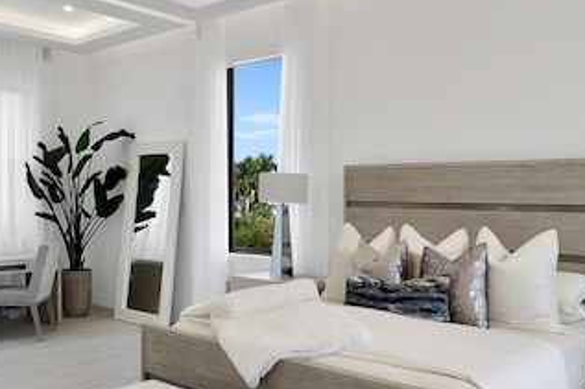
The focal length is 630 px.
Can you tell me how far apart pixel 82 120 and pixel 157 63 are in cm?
134

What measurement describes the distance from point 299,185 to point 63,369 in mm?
2211

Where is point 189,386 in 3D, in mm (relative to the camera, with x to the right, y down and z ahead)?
(-507, 940, 2961)

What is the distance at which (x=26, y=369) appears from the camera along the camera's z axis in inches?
173

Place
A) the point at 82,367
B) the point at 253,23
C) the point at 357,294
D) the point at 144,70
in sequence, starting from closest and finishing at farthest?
the point at 357,294 < the point at 82,367 < the point at 253,23 < the point at 144,70

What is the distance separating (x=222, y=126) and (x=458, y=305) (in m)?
3.09

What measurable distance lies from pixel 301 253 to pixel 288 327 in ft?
7.12

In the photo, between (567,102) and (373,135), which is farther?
(373,135)

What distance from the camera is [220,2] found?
5.03 m

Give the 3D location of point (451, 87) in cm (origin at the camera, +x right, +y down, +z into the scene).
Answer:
(104, -69, 430)

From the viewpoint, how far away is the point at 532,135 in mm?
3939

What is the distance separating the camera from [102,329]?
581 centimetres

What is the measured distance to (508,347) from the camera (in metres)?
2.70

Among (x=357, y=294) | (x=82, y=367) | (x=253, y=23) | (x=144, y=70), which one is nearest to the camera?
(x=357, y=294)

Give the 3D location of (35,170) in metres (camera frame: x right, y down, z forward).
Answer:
(-2.72, -0.25, 6.53)

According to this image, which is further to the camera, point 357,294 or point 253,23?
point 253,23

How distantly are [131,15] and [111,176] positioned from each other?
1.75 metres

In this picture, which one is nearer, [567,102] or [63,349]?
[567,102]

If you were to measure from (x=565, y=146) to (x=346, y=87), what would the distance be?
5.45 ft

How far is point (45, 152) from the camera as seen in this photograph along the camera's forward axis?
20.7 ft

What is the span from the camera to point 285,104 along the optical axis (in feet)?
16.8

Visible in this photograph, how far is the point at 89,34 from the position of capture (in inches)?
249

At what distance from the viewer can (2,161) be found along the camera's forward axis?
630cm
